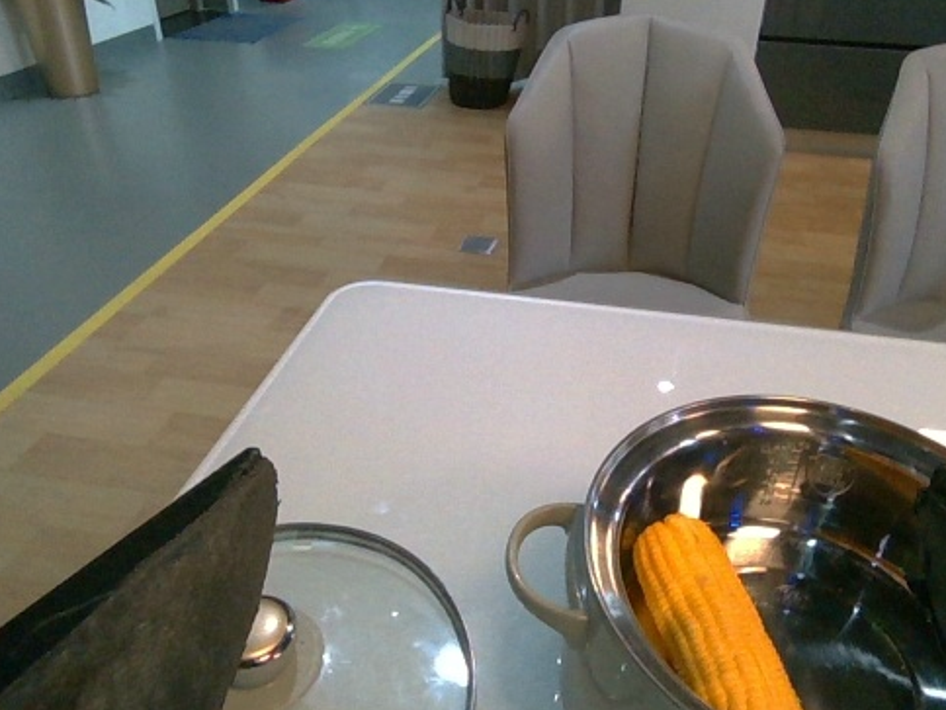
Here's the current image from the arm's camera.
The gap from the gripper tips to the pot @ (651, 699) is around 10.4 inches.
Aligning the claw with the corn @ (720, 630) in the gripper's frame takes 3.4 inches to the right and 9.6 inches down.
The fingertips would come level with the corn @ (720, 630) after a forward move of 6.6 inches.
